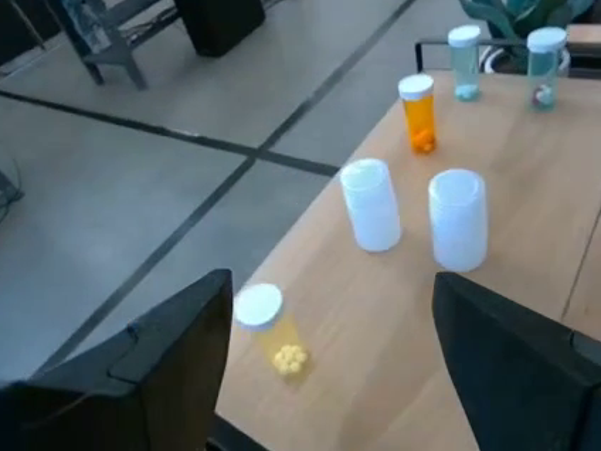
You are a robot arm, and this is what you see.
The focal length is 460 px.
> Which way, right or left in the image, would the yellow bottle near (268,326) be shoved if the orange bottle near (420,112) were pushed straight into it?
left
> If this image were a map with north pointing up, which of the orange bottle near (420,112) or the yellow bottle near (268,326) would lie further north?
the orange bottle
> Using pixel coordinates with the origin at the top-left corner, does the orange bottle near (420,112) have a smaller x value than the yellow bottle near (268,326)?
no
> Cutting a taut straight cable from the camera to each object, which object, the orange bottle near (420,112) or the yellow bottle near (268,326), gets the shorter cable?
the yellow bottle
